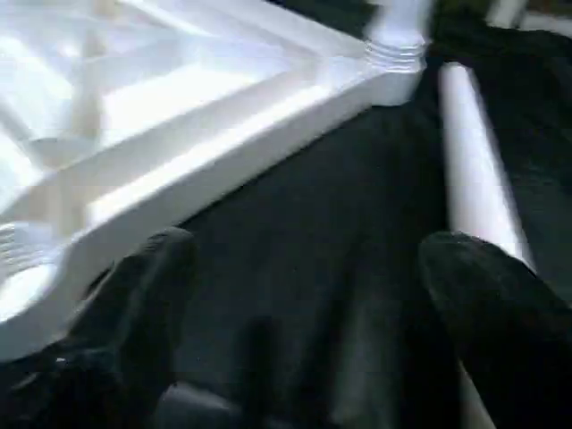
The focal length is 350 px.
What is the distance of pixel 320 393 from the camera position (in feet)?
0.493

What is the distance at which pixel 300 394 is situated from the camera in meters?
0.150

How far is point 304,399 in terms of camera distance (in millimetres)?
148

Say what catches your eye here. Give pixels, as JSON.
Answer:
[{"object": "loose leg", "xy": [474, 171]}]

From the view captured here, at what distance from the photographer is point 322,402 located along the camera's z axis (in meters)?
0.148
